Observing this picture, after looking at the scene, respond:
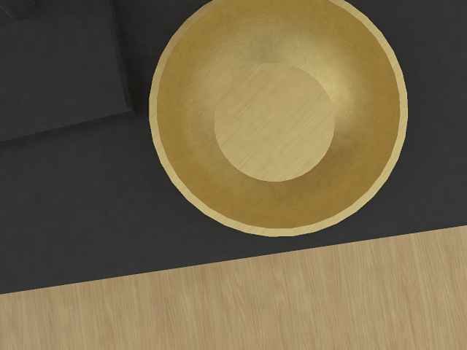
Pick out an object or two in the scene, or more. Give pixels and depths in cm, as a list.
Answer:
- bowl [278, 113]: 26.5 cm

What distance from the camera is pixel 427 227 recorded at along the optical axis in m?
0.263

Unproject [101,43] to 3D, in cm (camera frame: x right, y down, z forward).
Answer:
(-5.7, -5.7, 25.9)

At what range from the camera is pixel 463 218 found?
10.36 inches

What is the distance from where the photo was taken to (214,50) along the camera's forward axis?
258 millimetres

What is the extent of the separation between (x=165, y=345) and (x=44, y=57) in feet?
2.443

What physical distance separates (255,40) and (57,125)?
9.3 centimetres

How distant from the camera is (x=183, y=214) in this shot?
0.872 ft

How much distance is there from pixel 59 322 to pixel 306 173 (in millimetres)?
778

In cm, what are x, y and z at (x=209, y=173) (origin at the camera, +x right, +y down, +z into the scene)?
(-1.0, 0.0, 25.5)

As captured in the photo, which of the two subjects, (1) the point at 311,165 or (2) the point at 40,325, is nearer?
(1) the point at 311,165

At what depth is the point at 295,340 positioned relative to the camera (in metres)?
0.930

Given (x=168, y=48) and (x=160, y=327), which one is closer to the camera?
(x=168, y=48)

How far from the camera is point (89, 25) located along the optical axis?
26.0 centimetres

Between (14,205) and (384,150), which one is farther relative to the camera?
(14,205)

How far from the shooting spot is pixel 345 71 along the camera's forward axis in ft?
0.849

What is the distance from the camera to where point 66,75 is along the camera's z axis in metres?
0.258

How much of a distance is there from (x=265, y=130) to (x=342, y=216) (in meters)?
0.057
